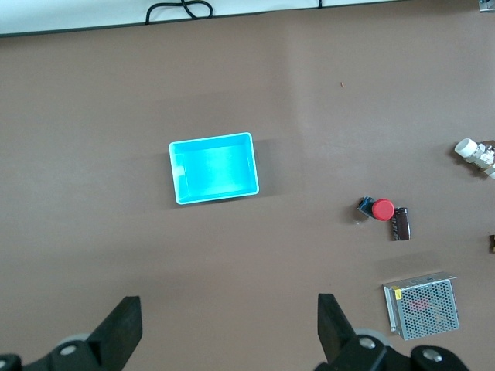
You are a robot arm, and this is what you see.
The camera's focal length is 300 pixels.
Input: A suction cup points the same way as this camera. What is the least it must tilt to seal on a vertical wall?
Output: Around 89 deg
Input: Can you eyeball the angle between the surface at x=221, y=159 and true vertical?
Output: Around 89 deg
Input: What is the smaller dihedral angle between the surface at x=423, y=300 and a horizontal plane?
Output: Around 3 deg
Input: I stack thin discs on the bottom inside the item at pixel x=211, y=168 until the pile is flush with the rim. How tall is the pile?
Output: Around 6.8 cm
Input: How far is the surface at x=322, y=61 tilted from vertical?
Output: Around 90 deg
